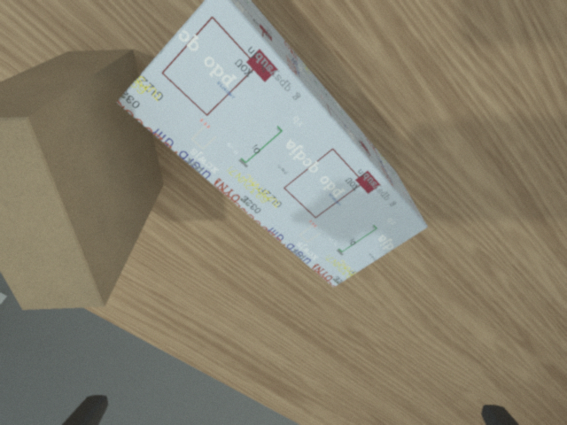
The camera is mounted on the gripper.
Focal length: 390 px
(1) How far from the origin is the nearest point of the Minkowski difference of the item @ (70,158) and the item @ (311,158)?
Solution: 1 cm
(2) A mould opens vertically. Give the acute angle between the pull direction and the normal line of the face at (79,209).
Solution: 90°
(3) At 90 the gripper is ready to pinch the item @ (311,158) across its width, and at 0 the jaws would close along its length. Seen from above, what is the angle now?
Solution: 48°
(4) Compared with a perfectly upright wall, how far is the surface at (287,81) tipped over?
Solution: 90°
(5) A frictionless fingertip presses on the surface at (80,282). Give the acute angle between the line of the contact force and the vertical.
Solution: 0°
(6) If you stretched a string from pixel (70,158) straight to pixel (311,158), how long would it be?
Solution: 11 cm
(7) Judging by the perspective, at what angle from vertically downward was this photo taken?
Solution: 33°
